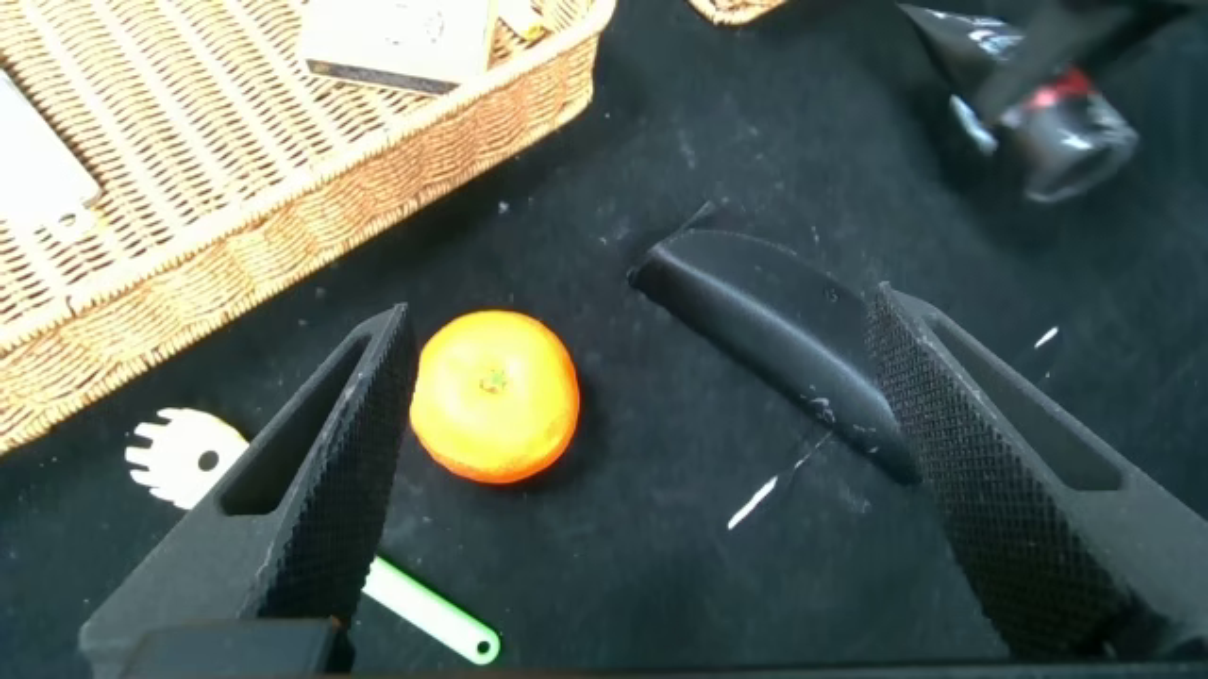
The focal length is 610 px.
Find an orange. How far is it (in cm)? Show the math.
Position in the image: (497, 387)
Endpoints: (494, 312), (494, 481)
Size in pixels = 481 - 312 = 169 px
Actual size: about 7.1 cm
Distance = focal length * actual size / size in pixels = 610 * 7.1 / 169 = 25.6 cm
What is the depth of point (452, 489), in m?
0.280
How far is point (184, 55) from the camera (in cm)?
32.1
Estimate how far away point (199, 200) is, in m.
0.298
